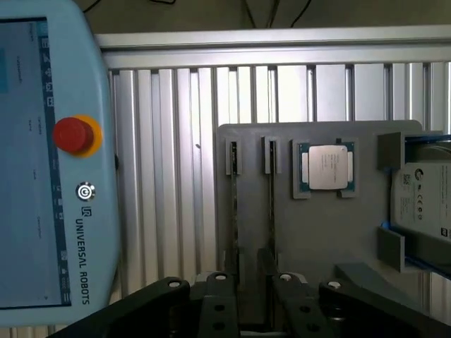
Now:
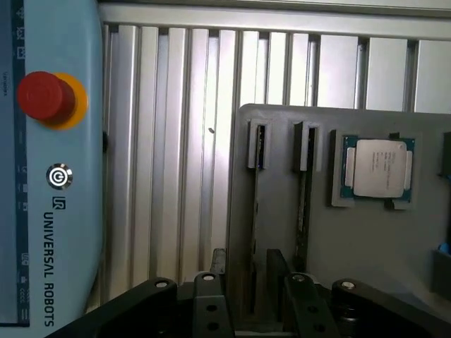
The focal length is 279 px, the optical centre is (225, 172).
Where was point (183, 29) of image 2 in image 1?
[170, 70]
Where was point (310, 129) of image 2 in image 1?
[271, 142]
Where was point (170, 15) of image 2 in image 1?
[159, 59]
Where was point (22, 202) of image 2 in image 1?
[59, 212]
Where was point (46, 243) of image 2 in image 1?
[79, 242]
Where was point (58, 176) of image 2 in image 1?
[84, 191]
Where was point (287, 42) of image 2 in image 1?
[251, 73]
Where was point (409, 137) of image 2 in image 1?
[349, 141]
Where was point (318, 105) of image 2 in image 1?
[279, 120]
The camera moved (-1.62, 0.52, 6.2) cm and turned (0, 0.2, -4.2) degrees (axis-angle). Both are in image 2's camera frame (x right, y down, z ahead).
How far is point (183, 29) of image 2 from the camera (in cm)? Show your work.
Match in image 1: (170, 70)
Lens distortion: small
With the camera's turn undone = (170, 70) rotated by (0, -0.2, 4.2) degrees = (177, 66)
Disparity in y = 66 - 29 = 37 px
Pixels from centre = 66 - 172 = -106 px
Depth = (focal length * move down - pixels from centre * move ahead) / disparity = (279 * 0.52 - (-106) * 6.2) / 37 = (145.08 - (-657.2)) / 37 = 802.28 / 37 = 21.7 cm
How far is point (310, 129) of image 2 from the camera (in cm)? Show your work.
Match in image 1: (271, 142)
Lens distortion: small
With the camera's turn undone = (271, 142) rotated by (0, -0.2, 4.2) degrees = (272, 145)
Disparity in x = 272 - 310 = -38 px
Pixels from centre = 272 - 225 = 47 px
Depth = (focal length * move right - pixels from centre * move ahead) / disparity = (279 * (-1.62) - 47 * 6.2) / (-38) = (-451.98 - 291.4) / (-38) = -743.38 / (-38) = 19.6 cm
